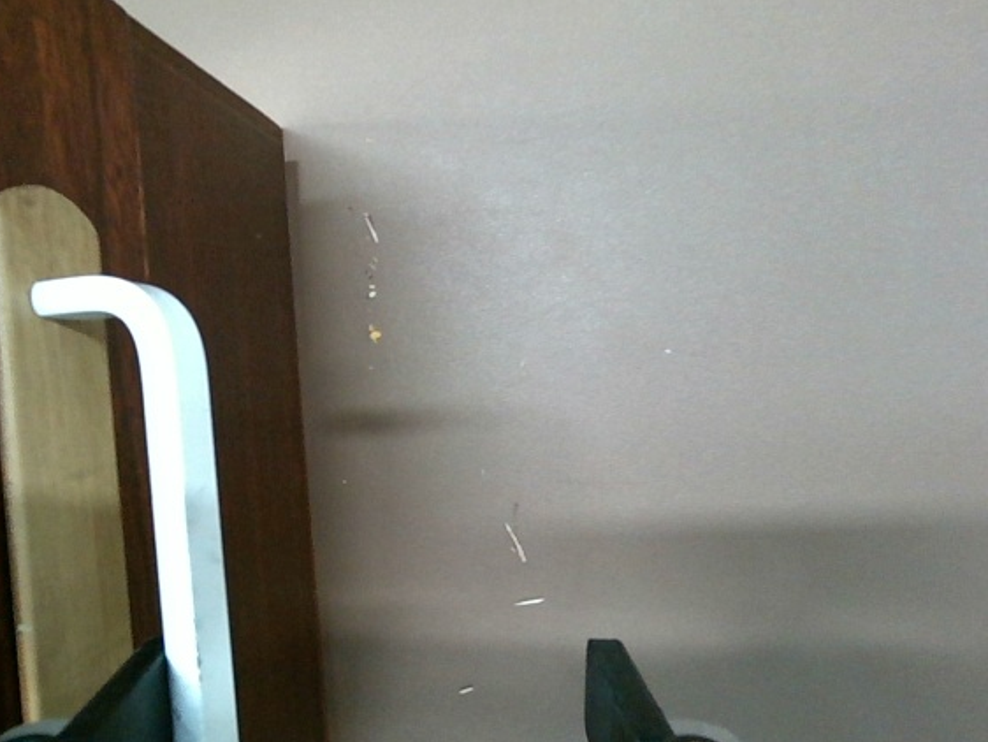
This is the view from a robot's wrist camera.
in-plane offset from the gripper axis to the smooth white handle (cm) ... left 4.2; up 7.8
